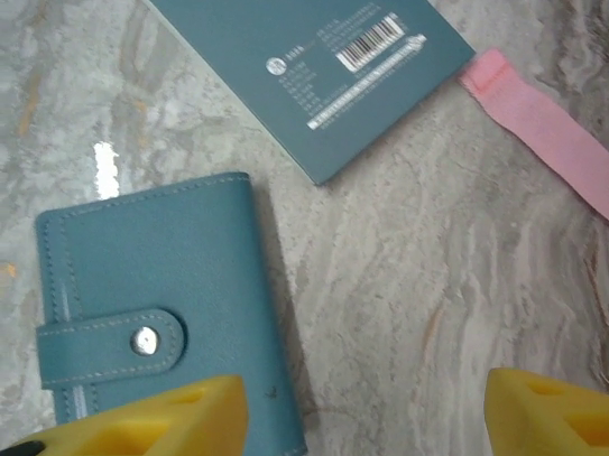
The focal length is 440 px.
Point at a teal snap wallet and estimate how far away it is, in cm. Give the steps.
Position in the image: (158, 316)
Edges: (39, 366), (276, 315)
Span in the image = sqrt((276 - 39)^2 + (366 - 315)^2) = 242 px
Physical span ≈ 7.9 cm
Distance from the camera = focal length * physical span / span in the image = 440 * 7.9 / 242 = 14.4 cm
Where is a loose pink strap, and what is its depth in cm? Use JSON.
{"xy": [583, 176], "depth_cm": 19.5}
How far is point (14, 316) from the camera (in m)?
0.156
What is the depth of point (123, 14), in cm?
18.4
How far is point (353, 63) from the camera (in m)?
0.180
